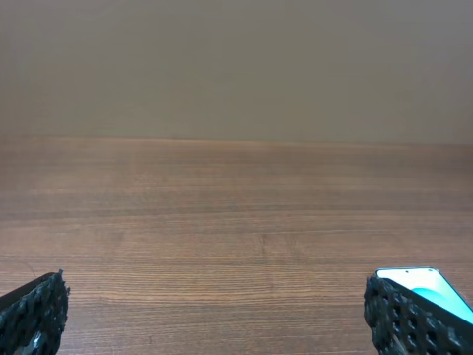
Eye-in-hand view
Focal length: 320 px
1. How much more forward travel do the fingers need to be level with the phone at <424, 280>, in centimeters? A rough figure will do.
17 centimeters.
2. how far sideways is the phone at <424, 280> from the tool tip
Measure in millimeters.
Right 203 millimeters.
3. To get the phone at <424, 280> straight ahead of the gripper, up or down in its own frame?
Down.
